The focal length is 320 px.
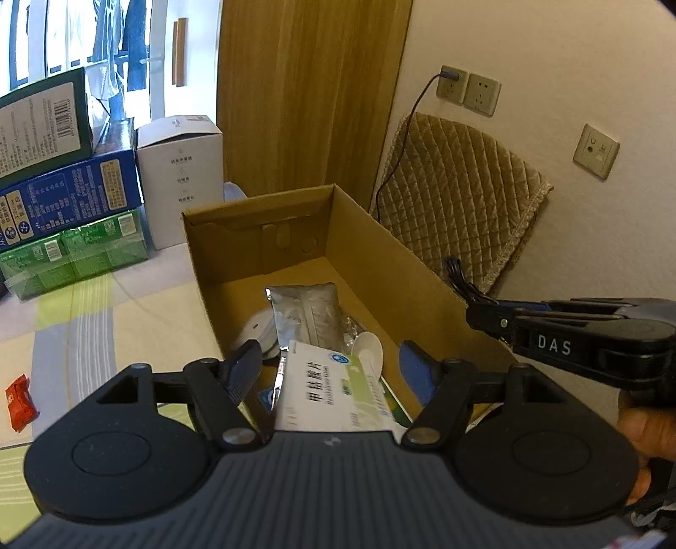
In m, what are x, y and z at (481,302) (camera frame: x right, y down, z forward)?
(0.104, 0.023, 0.201)

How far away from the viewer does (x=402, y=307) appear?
0.36 m

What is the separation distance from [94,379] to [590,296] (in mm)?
884

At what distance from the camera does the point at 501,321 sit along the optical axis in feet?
0.58

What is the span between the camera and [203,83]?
1.915 ft

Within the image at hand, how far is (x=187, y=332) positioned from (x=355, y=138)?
0.68 metres

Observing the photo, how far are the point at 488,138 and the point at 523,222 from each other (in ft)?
0.65

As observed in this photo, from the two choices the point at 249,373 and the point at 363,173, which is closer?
the point at 249,373

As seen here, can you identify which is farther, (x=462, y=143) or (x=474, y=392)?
(x=462, y=143)

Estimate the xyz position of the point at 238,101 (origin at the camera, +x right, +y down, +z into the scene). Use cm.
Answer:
(-19.3, -34.7, 56.3)

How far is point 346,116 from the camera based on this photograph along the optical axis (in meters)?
0.75

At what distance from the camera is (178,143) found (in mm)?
387

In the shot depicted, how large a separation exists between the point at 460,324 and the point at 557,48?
1.996 ft

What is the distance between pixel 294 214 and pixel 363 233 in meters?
0.10

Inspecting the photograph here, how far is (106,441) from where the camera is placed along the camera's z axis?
4.7 centimetres

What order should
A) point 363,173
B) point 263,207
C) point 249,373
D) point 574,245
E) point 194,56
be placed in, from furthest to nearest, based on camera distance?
point 363,173, point 194,56, point 574,245, point 263,207, point 249,373

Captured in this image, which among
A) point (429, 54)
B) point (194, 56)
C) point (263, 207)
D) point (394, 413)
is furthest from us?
point (429, 54)

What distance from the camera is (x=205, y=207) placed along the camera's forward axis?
0.35m

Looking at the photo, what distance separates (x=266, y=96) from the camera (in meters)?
0.59

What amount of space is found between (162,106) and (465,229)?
1321 millimetres

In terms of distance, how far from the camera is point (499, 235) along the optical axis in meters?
0.60

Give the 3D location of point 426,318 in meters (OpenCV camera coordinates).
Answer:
(0.103, 0.054, 0.331)

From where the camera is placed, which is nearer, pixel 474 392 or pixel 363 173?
pixel 474 392
